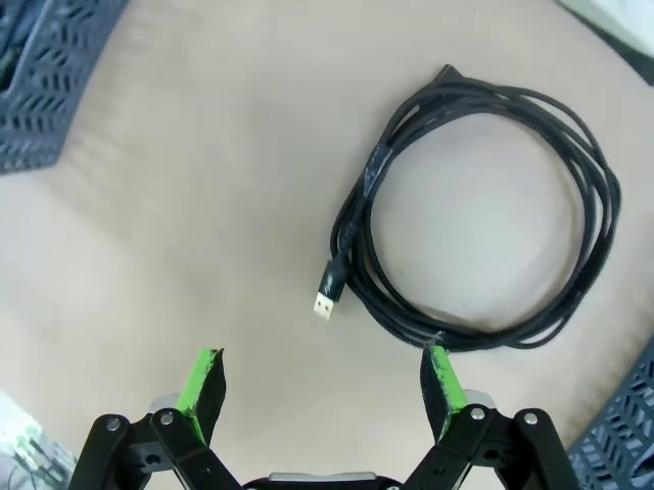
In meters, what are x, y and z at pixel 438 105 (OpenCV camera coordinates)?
(0.060, -0.080, 0.182)

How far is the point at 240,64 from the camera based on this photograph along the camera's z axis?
210 mm

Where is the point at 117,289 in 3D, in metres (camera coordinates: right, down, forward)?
(-0.163, 0.028, 0.254)

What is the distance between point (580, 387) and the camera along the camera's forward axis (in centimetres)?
22.7

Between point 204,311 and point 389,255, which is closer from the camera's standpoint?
point 389,255

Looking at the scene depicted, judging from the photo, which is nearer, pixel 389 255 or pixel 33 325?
pixel 389 255

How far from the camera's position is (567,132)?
167mm

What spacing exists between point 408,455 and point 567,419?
5.35 inches

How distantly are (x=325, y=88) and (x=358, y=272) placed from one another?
0.11 metres

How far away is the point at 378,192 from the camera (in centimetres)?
21.7

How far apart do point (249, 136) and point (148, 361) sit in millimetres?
192

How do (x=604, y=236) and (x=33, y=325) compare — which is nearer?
(x=604, y=236)

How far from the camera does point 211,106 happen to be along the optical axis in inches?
8.58

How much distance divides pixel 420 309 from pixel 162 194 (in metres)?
0.19

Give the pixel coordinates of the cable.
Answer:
[353,218]

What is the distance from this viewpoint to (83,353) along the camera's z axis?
0.901 ft

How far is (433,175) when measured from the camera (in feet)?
0.69

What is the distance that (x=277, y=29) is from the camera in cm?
20.3
